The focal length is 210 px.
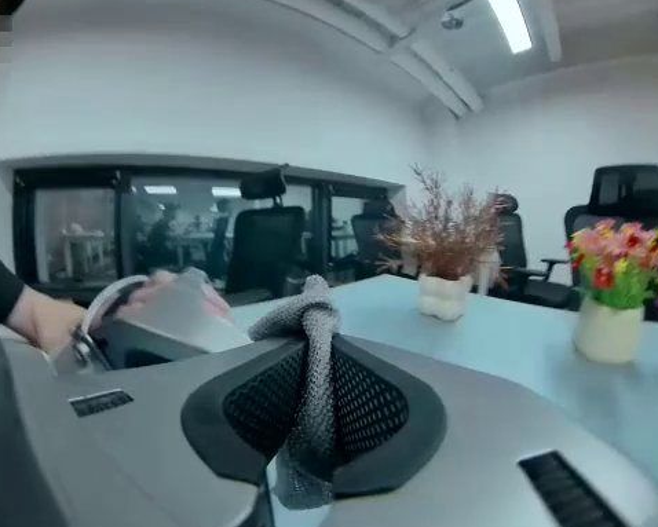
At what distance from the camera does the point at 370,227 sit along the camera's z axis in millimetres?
2083

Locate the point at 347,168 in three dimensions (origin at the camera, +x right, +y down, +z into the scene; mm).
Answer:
(195, -949, 1945)

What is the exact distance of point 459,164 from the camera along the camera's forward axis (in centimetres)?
244.9

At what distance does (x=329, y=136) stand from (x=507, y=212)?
1779 millimetres

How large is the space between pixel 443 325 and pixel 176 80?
2.026 metres

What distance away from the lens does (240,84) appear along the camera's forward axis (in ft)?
3.919

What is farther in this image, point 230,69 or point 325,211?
point 325,211

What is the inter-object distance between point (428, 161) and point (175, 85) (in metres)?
3.202

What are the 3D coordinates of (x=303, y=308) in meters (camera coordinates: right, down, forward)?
(-0.013, 0.024, 0.109)

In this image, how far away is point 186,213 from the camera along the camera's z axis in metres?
1.465

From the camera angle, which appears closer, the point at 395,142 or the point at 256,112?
the point at 256,112

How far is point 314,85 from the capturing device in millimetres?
1535

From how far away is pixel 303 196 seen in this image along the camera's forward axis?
2.126 m

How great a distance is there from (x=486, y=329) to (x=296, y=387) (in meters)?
0.380

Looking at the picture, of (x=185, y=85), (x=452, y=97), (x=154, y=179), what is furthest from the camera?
(x=452, y=97)

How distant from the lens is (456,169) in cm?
249.6

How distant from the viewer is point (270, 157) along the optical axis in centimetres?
149.3

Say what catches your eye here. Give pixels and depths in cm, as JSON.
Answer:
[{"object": "grey knitted cloth", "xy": [311, 370], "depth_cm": 9.8}]
